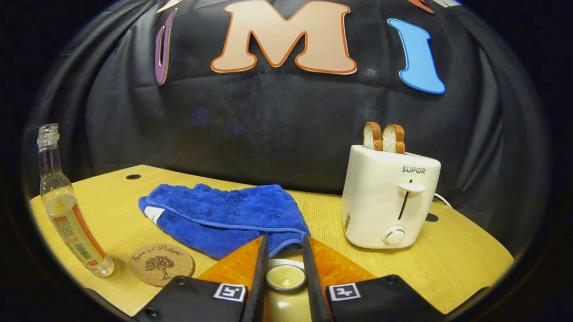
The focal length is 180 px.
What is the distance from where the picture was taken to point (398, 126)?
10.80 inches

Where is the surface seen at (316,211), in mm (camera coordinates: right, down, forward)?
(68, 131, 379)

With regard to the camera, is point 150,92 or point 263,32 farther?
point 150,92

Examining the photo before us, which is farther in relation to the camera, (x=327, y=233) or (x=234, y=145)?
(x=234, y=145)

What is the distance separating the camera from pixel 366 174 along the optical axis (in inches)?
8.86

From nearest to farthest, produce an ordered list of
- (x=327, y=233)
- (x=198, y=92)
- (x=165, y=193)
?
(x=327, y=233) < (x=165, y=193) < (x=198, y=92)

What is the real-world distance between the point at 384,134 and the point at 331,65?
0.23 meters

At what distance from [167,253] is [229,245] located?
0.10 meters

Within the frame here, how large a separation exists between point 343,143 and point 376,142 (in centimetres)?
15.3

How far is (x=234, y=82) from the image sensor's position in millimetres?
413

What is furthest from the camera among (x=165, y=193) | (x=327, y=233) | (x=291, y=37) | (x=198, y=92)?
(x=198, y=92)

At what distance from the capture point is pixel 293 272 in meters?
0.10

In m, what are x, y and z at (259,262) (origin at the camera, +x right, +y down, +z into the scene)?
(-0.018, 0.074, 0.094)

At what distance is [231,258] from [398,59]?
567mm

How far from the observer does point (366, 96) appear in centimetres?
37.6

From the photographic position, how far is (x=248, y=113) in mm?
437

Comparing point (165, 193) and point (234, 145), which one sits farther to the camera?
point (234, 145)

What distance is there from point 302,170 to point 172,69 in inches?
22.61

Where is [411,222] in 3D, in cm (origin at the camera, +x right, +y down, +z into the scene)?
(18.1, 10.1, 19.1)

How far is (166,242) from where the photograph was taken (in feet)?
0.65

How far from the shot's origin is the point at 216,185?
48.7 cm

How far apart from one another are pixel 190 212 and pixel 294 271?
23.6 centimetres

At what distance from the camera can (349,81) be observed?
373 millimetres
